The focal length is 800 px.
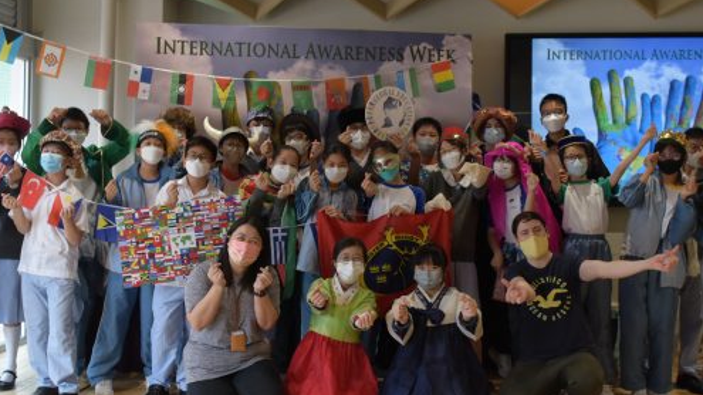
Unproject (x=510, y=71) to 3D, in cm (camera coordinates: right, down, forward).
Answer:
(125, -99, 626)

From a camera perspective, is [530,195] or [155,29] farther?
[155,29]

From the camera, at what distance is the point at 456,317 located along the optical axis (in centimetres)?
389

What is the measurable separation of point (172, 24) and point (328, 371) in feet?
10.0

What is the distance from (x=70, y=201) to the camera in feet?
14.0

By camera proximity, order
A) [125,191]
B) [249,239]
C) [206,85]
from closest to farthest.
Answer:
1. [249,239]
2. [125,191]
3. [206,85]

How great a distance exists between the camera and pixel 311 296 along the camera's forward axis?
156 inches

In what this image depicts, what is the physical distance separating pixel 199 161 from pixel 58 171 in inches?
29.8

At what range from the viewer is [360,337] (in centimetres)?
408

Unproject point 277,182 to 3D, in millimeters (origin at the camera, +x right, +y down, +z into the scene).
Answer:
(-402, -82, 4373)

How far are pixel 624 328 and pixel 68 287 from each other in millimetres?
3057

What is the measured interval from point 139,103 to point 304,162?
1684 millimetres

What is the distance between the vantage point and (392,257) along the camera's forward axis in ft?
14.0

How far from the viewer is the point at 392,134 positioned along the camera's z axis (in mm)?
5221

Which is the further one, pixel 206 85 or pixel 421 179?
pixel 206 85

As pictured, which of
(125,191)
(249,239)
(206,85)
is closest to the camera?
(249,239)

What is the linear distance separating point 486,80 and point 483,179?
7.42ft

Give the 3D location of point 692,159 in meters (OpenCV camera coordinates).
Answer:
(2.06, -0.23, 4.82)

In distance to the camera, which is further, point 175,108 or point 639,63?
point 639,63

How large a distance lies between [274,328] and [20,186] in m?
1.60

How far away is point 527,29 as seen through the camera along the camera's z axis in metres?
6.39

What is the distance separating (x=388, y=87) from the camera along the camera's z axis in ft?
17.7

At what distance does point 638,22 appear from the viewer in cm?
627
